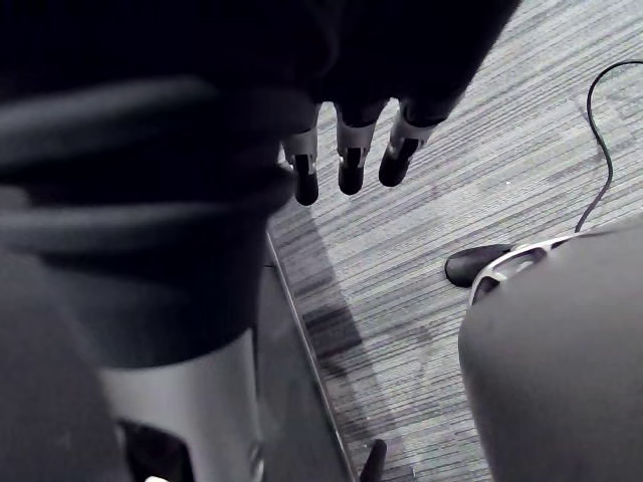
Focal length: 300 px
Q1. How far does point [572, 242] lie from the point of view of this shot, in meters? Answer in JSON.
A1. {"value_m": 0.186}

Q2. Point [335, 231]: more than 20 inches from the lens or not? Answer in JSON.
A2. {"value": true}

